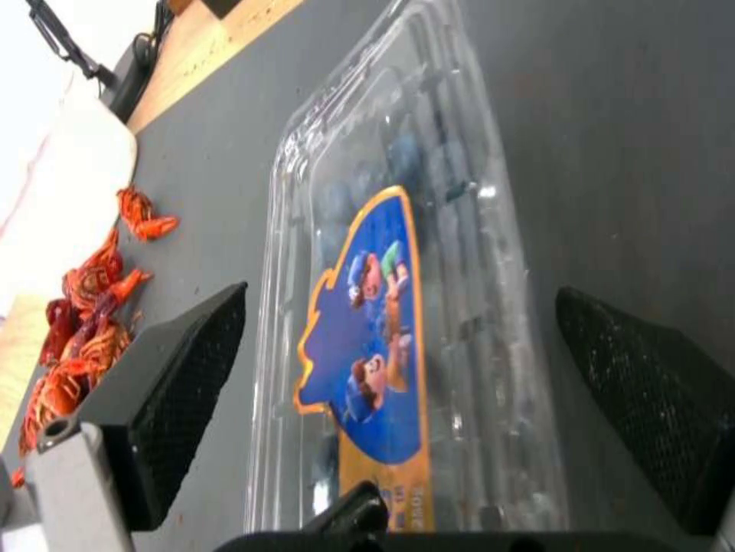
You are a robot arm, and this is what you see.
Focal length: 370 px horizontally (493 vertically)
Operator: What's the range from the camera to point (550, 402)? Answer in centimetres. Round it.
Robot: 12
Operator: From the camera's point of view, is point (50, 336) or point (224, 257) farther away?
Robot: point (50, 336)
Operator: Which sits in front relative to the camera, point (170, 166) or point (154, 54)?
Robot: point (170, 166)
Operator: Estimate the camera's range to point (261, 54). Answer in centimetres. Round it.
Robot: 35
